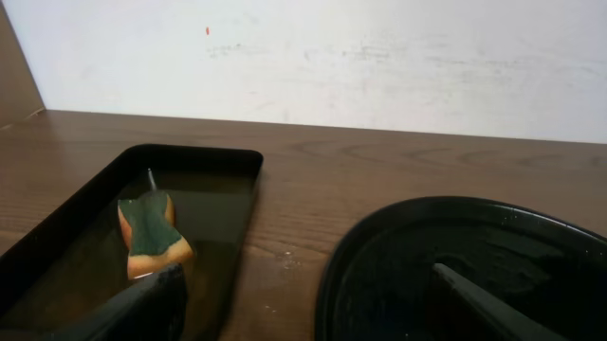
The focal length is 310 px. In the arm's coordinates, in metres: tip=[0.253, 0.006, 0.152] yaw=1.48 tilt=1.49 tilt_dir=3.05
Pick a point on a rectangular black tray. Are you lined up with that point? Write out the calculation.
Rectangular black tray: at (64, 264)
Spot straight below the gripper: below the picture
Gap right in the picture ≈ -0.220 m
Gap up in the picture ≈ 0.138 m
Picture right, in the arm's axes = (cos(yaw), sin(yaw)) = (cos(1.48), sin(1.48)) = (0.091, 0.996)
Picture up, in the arm's axes = (-sin(yaw), cos(yaw)) = (-0.996, 0.091)
Move = gap right × picture right + gap up × picture up = -0.220 × (0.091, 0.996) + 0.138 × (-0.996, 0.091) = (-0.157, -0.207) m
New position = tip + move = (0.253, 0.006) + (-0.157, -0.207) = (0.096, -0.201) m
Length of the move = √((-0.157)² + (-0.207)²) = 0.260 m
Lined up (within 0.02 m)? 0.260 ≥ 0.02, so no
